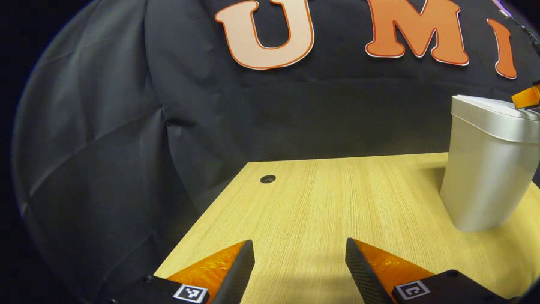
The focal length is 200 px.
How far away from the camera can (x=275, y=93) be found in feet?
1.989

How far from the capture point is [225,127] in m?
0.732

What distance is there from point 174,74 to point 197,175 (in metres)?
0.478

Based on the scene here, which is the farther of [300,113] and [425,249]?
[300,113]

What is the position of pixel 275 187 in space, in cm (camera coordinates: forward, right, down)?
(57.4, 1.6, 12.3)

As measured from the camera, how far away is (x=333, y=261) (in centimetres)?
27.6

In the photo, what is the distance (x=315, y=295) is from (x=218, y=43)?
0.792 meters

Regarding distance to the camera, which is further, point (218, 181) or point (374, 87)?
point (218, 181)

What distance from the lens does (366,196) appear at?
436 mm

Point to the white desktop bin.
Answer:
(486, 181)

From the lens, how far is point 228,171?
0.814 metres

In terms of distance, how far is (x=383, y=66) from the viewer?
1.484 ft

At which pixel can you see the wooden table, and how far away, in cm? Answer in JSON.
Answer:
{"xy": [333, 205], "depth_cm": 43.9}

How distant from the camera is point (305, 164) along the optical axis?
675mm

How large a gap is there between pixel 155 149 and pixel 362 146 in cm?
77.9

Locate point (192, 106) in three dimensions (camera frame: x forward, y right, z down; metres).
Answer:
(0.683, -0.303, -0.197)

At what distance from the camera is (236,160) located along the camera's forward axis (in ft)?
2.625

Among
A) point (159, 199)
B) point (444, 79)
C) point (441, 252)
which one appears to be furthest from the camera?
point (159, 199)

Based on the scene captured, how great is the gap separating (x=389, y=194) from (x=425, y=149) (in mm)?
330
